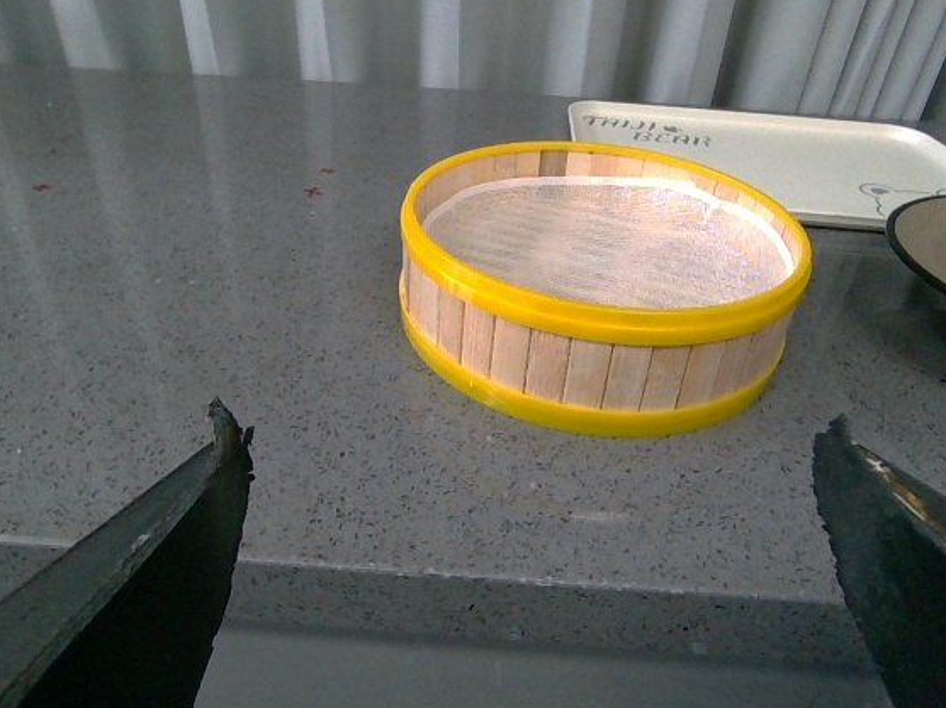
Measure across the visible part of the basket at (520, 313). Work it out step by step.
True span ≈ 18.6 cm
Opposite edges: (404, 269), (792, 309)
Apparent span = √((792 − 404)² + (309 − 269)²) = 390 px
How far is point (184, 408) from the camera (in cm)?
31.6
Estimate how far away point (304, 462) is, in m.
0.29
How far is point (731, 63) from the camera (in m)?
0.81
